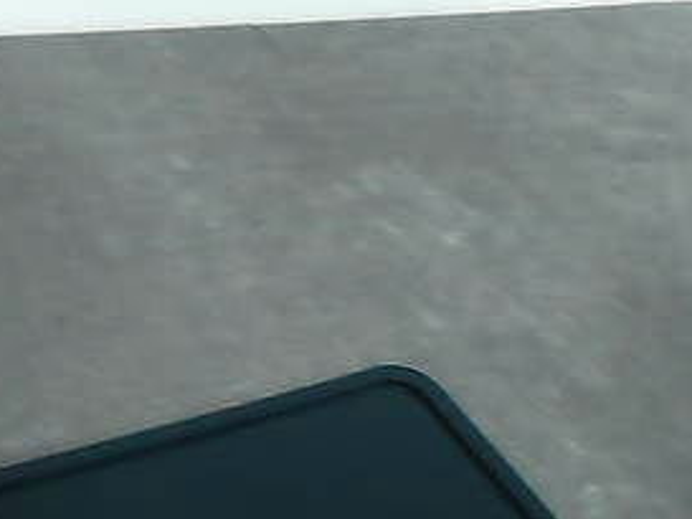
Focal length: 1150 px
the surface at (505, 297) → the surface at (105, 340) length (cm): 25.0
depth order the surface at (59, 454) vs the surface at (505, 297) - farther: surface at (505, 297)
the surface at (551, 302) / the surface at (624, 497) distance (cm): 15.4
the surface at (105, 340) depth (cm): 56.4
